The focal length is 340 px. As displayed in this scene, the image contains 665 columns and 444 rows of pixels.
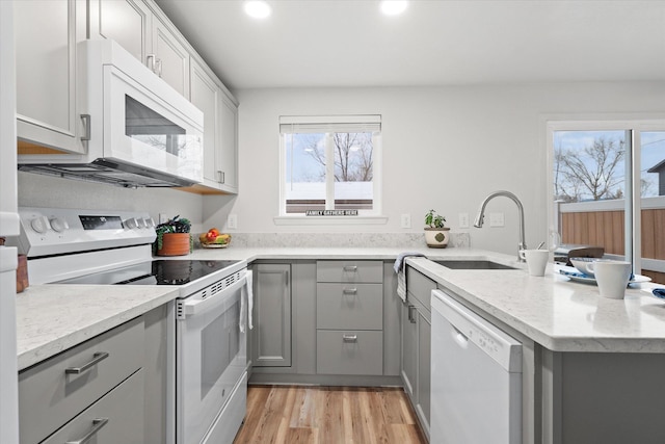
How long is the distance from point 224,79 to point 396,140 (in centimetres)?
147

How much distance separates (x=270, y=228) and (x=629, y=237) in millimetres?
2996

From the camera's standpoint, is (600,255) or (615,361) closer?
(615,361)

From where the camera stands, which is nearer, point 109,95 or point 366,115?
point 109,95

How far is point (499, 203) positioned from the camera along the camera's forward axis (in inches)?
112

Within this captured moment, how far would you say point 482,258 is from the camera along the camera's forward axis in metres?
2.22

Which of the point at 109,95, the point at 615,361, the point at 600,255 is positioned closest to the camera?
the point at 615,361

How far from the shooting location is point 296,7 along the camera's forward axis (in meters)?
1.81

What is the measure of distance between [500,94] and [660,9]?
1058 millimetres

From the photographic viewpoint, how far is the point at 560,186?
9.42 ft

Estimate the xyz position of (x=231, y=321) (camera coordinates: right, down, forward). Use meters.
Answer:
(-0.50, 0.49, 1.67)

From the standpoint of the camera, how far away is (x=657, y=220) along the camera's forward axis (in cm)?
278

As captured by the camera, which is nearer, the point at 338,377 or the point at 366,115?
the point at 338,377

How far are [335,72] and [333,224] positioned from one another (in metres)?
1.20

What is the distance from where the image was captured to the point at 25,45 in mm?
977

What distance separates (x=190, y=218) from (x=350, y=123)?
5.02 feet

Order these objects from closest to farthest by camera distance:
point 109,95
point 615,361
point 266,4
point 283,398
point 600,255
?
point 615,361 → point 109,95 → point 266,4 → point 283,398 → point 600,255

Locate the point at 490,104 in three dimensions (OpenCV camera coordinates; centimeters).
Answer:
(133, -98, 286)

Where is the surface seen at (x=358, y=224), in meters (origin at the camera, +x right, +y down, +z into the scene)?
(0.22, 0.02, 2.88)

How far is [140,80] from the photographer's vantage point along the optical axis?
4.49 feet

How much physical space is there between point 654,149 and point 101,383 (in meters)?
3.96

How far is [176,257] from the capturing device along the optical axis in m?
2.12

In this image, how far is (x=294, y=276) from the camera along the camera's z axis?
7.57 ft
